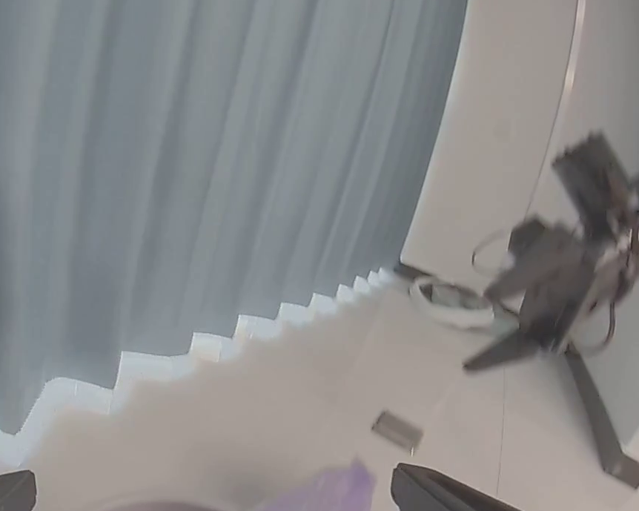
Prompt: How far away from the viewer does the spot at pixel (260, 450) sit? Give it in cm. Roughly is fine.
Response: 69 cm

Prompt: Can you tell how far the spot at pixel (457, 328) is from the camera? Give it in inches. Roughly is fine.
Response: 72 in

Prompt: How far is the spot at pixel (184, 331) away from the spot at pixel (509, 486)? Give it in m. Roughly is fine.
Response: 0.86 m

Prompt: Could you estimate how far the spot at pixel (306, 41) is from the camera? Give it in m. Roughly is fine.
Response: 0.80 m

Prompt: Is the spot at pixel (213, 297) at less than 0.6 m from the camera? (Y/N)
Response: N

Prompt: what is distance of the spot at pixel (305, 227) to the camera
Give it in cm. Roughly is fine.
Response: 113 cm

